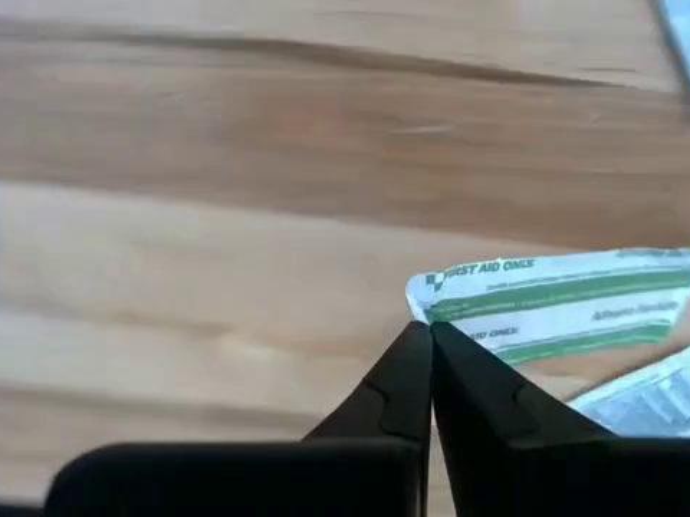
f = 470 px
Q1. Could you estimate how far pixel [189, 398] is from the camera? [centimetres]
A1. The depth is 18.4 centimetres.

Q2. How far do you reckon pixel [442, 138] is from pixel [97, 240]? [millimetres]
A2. About 101 millimetres, straight-line.

